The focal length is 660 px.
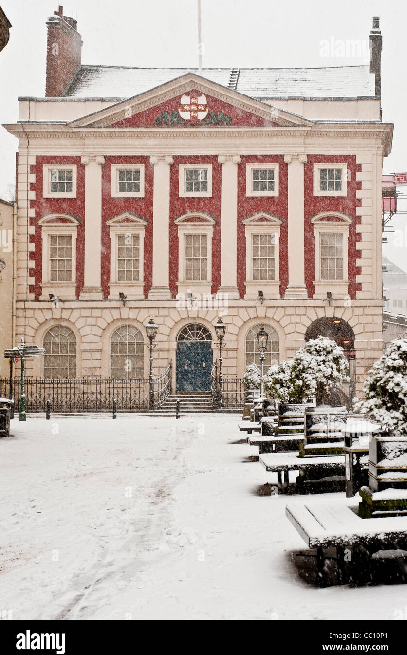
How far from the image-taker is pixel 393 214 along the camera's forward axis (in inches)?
1771

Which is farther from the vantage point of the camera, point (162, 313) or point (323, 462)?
point (162, 313)

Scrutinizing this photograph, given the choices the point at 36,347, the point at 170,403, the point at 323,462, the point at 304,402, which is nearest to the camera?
the point at 323,462

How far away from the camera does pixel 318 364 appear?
12.5m

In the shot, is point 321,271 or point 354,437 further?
point 321,271

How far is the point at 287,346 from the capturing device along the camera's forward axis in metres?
30.3

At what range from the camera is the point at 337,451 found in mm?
9948

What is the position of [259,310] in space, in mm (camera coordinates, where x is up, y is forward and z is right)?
(785, 30566, 2590)

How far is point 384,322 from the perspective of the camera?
54.0m

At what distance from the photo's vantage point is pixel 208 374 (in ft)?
102

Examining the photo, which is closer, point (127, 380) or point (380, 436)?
point (380, 436)

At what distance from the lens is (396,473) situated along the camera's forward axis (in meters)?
5.98

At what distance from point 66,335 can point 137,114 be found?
10790 millimetres

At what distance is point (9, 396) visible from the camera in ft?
93.7

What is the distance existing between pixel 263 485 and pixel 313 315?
809 inches

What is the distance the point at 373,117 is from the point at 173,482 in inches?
985

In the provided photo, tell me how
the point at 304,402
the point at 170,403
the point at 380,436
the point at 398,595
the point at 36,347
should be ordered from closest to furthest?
the point at 398,595 < the point at 380,436 < the point at 304,402 < the point at 36,347 < the point at 170,403

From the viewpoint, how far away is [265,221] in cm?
3079

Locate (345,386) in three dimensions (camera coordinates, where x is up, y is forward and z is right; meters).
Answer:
(-2.66, 29.69, 6.37)

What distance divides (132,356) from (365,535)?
2580 centimetres

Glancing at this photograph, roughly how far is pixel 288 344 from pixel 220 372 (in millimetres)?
3676

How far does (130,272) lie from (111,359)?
4.15 meters
